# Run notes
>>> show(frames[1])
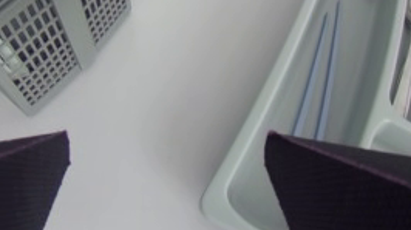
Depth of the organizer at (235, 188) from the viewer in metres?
0.245 metres.
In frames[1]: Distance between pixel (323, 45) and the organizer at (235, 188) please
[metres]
0.164 metres.
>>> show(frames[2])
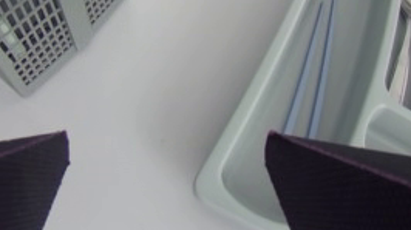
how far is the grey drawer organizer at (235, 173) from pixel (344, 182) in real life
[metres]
0.181 metres.
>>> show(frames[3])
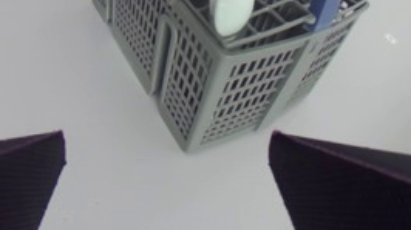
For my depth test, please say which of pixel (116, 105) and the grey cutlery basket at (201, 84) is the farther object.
Pixel (116, 105).
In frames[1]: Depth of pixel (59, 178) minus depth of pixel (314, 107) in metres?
-0.184 metres.
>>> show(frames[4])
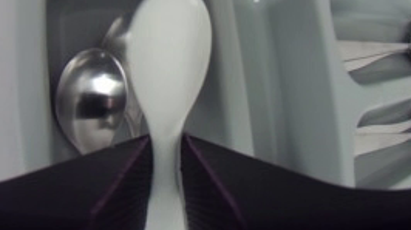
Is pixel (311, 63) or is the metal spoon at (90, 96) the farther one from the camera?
Pixel (311, 63).
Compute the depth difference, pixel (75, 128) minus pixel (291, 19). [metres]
-0.025 metres.
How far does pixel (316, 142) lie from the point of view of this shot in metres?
0.148 metres.
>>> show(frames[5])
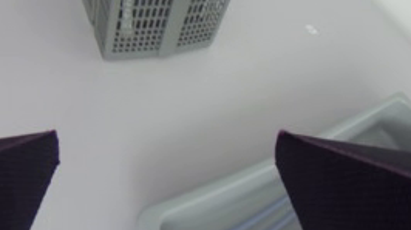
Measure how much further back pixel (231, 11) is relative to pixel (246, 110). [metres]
0.111 metres.
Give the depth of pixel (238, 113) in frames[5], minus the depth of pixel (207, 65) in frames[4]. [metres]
0.269 metres.
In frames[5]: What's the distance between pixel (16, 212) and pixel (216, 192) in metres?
0.211 metres.
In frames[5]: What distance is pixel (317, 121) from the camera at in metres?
0.418 metres.
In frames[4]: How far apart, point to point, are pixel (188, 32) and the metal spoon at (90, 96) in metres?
0.043 metres.
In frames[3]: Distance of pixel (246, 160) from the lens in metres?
0.287 metres.
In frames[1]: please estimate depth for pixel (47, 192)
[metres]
0.097 metres.
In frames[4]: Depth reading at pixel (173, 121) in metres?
0.110 metres.
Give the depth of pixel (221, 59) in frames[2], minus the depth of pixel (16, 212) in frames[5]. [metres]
0.218 metres.
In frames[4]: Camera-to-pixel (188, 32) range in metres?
0.111 metres.
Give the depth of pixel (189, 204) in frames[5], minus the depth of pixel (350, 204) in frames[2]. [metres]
0.198 metres.
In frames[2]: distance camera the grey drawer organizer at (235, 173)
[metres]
0.254 metres.
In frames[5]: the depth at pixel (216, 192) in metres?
0.280 metres.
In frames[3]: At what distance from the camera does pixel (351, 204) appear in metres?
0.069 metres.
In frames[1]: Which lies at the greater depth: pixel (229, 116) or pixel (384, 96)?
Pixel (229, 116).
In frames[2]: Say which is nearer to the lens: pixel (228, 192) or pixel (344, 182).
Pixel (344, 182).
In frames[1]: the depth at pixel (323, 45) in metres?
0.317 metres.
